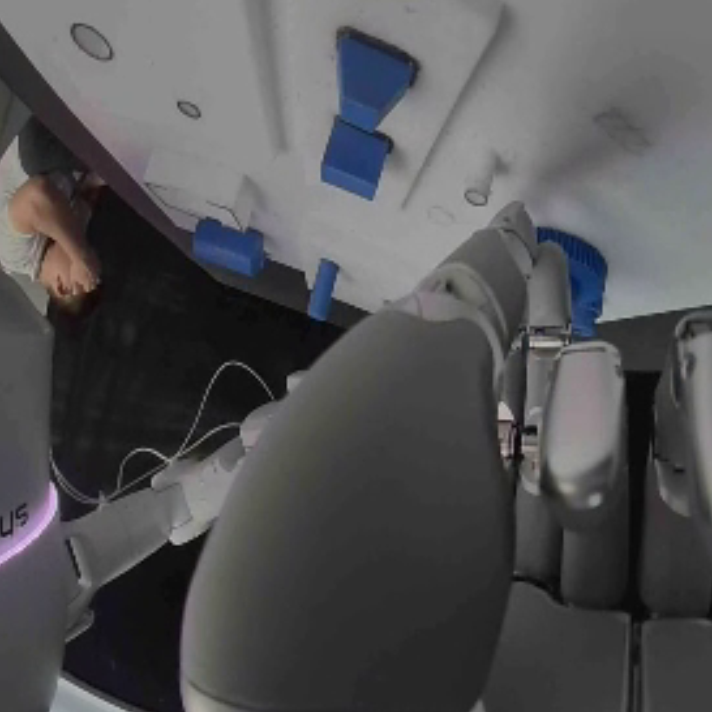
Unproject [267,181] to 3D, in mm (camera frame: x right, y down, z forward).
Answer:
(-57, -85, 209)

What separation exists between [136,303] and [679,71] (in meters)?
1.584

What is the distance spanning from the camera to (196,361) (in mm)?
1512

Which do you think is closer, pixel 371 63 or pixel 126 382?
pixel 371 63

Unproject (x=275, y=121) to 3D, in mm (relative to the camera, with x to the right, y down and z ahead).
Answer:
(-39, -81, 143)

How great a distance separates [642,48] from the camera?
2.11 inches

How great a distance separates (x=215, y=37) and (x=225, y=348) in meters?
1.388

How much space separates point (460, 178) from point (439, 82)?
0.184ft

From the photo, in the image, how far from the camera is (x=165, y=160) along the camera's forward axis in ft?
0.677

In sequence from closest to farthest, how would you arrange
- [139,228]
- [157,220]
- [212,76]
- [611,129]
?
[611,129] → [212,76] → [157,220] → [139,228]

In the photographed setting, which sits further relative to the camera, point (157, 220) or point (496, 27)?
point (157, 220)

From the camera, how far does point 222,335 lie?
1.404 m

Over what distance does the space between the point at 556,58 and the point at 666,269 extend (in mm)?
111

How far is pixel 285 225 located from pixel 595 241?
21.6cm

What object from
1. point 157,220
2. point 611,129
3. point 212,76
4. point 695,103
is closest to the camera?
point 695,103

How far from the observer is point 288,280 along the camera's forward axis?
0.497 metres

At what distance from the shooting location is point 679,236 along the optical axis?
0.098m

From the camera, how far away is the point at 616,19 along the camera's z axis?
52 mm

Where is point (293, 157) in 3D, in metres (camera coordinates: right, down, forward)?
(-0.035, -0.081, 0.173)

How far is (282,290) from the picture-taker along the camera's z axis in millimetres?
577

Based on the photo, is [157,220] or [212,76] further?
[157,220]

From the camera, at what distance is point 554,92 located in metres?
0.081

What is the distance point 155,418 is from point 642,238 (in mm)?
1648
